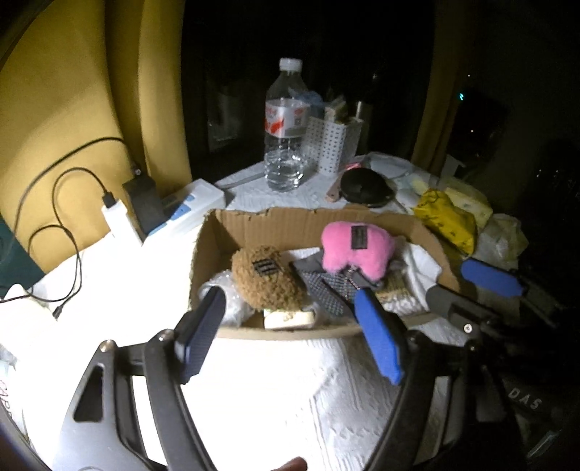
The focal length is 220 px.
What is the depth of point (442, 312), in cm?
10.6
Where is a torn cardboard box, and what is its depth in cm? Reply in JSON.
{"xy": [308, 221], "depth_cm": 24.9}
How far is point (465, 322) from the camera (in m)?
0.08
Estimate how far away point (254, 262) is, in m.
0.19
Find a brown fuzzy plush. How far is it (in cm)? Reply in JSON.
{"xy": [266, 281], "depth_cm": 17.7}
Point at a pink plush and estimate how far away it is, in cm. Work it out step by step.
Position in the image: (357, 246)
Edges: (321, 242), (391, 256)
Size in the image = sqrt((391 - 321)^2 + (256 - 242)^2) = 71 px
Real size: about 7.1 cm
Distance from the camera = focal length * real size / size in the image = 220 * 7.1 / 71 = 22.0 cm
